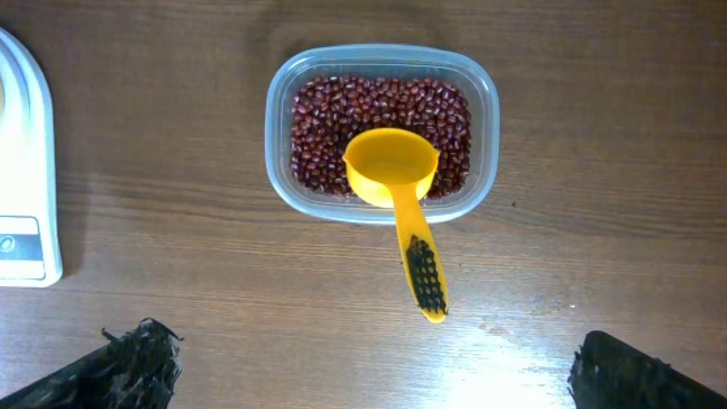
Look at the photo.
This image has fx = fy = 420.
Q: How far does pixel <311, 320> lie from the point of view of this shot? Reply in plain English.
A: Estimated at 377 mm.
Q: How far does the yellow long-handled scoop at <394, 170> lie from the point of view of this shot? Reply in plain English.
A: Estimated at 289 mm.
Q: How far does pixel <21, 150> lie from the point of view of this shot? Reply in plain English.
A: Estimated at 345 mm.
